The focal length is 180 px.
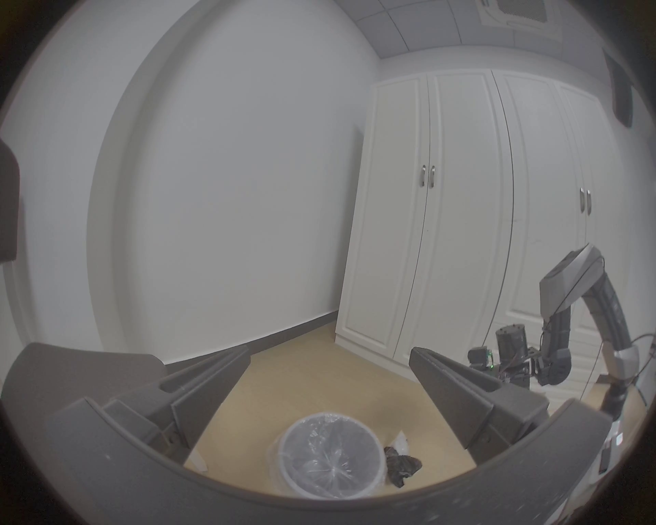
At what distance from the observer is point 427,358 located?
0.07 m

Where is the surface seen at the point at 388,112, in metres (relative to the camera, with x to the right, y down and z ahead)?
(0.360, -0.889, 0.819)

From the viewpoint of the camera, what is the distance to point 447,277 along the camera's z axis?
0.70 m

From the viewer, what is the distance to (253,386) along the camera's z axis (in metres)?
0.65

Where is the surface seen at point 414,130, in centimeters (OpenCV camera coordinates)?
(46.1, -70.3, 74.4)

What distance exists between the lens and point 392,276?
2.858 ft

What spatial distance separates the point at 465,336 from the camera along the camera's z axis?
0.64m

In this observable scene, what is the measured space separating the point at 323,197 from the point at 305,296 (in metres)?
0.63

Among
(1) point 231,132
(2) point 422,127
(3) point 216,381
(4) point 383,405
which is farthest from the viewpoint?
(2) point 422,127

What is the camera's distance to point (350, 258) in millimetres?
1020

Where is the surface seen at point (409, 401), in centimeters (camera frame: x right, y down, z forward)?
(38.6, 65.0, 65.4)

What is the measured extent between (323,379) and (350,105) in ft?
5.84

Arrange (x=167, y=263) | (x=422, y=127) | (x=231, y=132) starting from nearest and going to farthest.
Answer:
(x=167, y=263) < (x=231, y=132) < (x=422, y=127)

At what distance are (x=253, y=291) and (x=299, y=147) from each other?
0.78m

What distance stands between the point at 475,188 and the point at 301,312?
3.815 ft

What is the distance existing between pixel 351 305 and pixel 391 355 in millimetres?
364

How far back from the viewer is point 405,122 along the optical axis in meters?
0.77

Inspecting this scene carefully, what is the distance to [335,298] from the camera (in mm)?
1377

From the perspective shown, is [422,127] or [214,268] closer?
[214,268]

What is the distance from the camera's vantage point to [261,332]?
88.9 centimetres

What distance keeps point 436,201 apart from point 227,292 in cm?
103.5

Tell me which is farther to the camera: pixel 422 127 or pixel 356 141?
pixel 356 141

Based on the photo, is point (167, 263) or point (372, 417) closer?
point (167, 263)
